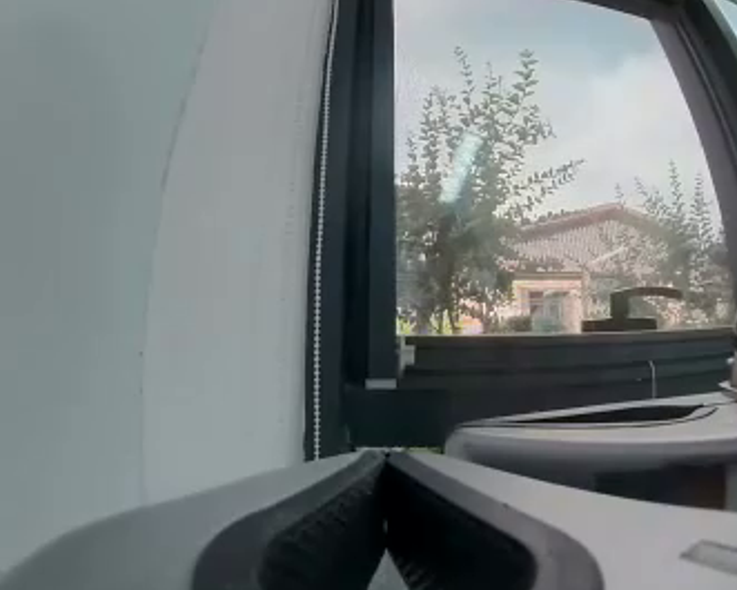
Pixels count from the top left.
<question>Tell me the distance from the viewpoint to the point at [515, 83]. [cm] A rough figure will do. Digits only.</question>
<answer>46</answer>
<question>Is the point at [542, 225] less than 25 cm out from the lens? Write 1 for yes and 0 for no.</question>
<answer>0</answer>
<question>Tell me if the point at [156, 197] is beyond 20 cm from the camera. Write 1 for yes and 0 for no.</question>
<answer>0</answer>
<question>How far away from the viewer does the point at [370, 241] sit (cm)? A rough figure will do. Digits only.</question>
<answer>38</answer>
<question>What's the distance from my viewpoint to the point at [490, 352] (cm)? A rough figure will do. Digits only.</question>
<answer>36</answer>
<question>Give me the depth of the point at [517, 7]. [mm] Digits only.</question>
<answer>488</answer>
